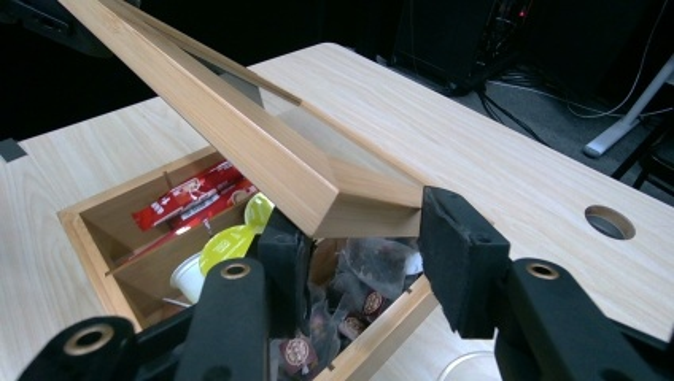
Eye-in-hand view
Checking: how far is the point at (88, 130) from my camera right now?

Maybe 44.4 centimetres.

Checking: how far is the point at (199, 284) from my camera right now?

Maybe 24.7 centimetres.

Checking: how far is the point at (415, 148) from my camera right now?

Maybe 45.5 centimetres.

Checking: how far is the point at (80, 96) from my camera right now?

Maybe 77.7 centimetres.

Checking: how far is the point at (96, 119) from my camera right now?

Maybe 46.0 centimetres.

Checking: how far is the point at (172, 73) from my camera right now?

Maybe 11.1 centimetres.

